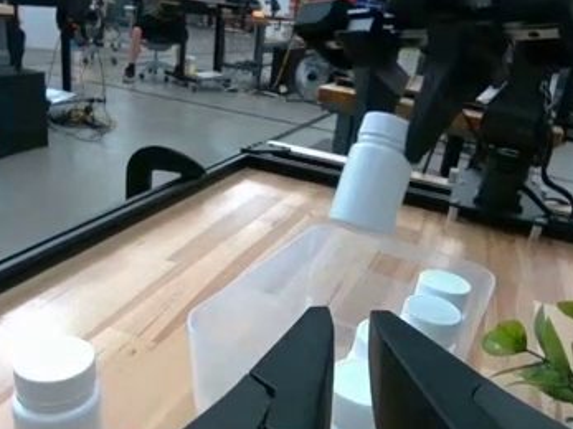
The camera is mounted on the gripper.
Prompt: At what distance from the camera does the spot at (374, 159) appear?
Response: I'd estimate 31.3 centimeters.

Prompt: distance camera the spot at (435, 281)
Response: It's 36.0 centimeters away.

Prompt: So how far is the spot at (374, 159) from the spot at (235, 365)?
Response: Straight line: 14.1 centimeters.

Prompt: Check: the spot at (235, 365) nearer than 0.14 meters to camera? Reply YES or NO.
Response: NO

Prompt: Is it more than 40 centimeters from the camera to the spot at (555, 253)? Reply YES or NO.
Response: YES

